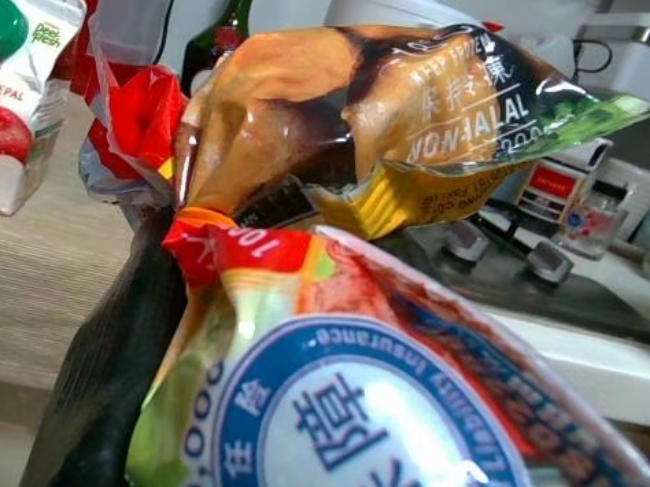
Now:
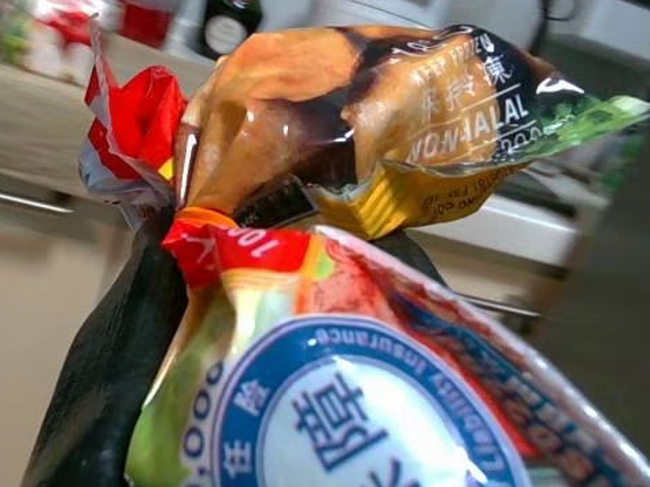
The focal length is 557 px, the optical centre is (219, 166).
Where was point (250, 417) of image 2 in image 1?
on the gripper
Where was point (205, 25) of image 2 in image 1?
[189, 80]
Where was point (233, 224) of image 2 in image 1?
moved
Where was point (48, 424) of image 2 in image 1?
on the gripper
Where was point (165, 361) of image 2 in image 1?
moved
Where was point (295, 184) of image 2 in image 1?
moved
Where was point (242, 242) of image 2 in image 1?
moved
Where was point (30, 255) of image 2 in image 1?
out of view
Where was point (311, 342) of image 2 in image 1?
moved
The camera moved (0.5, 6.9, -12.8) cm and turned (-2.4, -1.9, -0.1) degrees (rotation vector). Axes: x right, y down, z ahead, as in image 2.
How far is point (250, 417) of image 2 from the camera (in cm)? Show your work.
Match in image 1: it moves with the camera, so can't triangulate
Depth by eye ~ 5.6 cm
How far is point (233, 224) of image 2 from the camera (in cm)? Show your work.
Match in image 1: it moved, so can't triangulate
Depth by eye ~ 6.7 cm
